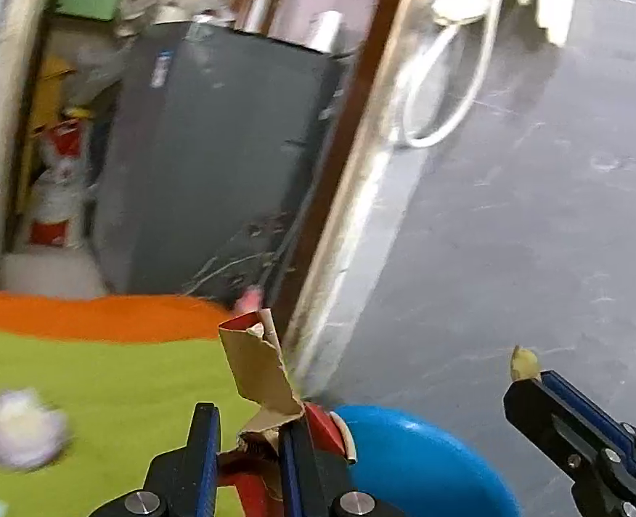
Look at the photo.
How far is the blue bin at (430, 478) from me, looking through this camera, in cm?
51.1 cm from the camera.
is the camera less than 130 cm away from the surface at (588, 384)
Yes
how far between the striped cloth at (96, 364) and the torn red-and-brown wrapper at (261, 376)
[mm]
It's about 217 mm.
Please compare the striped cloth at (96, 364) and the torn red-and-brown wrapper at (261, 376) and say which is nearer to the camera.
I'd say the torn red-and-brown wrapper.
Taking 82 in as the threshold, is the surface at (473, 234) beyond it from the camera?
No
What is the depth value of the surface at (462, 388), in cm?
It's roughly 81.9 cm from the lens.
